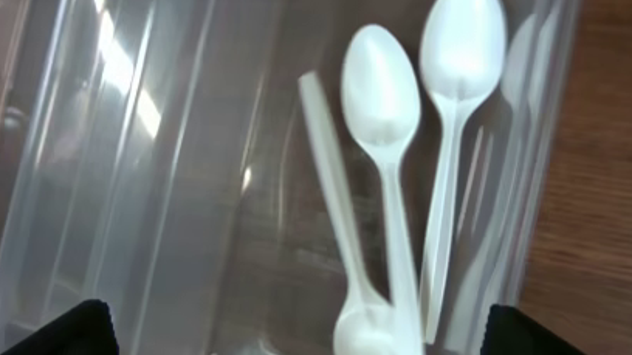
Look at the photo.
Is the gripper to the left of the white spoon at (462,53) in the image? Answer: yes
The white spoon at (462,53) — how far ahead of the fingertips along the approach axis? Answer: 15.4 cm more.
